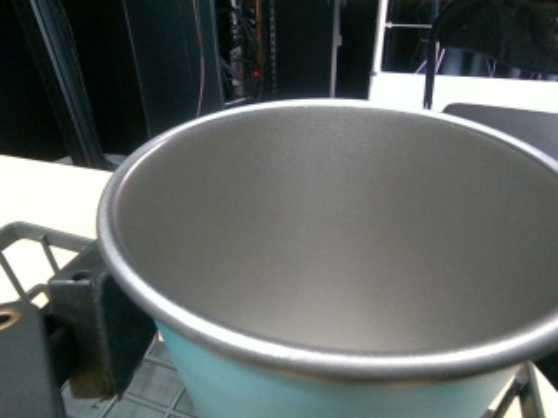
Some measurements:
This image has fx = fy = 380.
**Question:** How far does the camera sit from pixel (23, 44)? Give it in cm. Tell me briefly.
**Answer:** From where the picture was taken, pixel (23, 44) is about 125.2cm away.

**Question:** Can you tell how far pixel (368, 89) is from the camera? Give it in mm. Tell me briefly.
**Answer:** Looking through the camera, pixel (368, 89) is about 1631mm away.

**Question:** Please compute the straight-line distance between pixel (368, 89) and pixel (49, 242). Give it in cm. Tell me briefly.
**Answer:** The vector from pixel (368, 89) to pixel (49, 242) has a length of 161.7cm.

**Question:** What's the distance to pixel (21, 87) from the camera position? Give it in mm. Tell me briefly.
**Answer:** The z-distance from the camera to pixel (21, 87) is 1267mm.

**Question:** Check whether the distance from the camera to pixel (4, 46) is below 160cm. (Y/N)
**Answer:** Y.

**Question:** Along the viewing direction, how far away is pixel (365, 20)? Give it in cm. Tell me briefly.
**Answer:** The camera sees pixel (365, 20) at a depth of 161.3cm.

